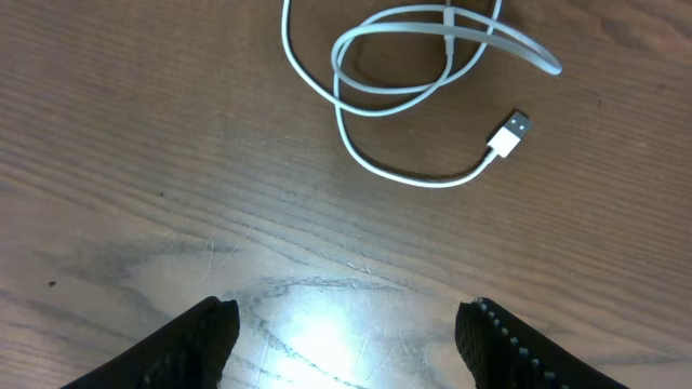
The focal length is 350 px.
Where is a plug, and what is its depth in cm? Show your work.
Position in the image: (505, 139)
Edges: (495, 150), (525, 116)
Apparent size = √((525 - 495)² + (150 - 116)²) = 45 px
Actual size ≈ 2.8 cm
Distance from the camera = focal length · actual size / apparent size = 350 · 2.8 / 45 = 21.8 cm
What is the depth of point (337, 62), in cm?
20.7
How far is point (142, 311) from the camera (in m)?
0.226
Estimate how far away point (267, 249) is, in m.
0.221
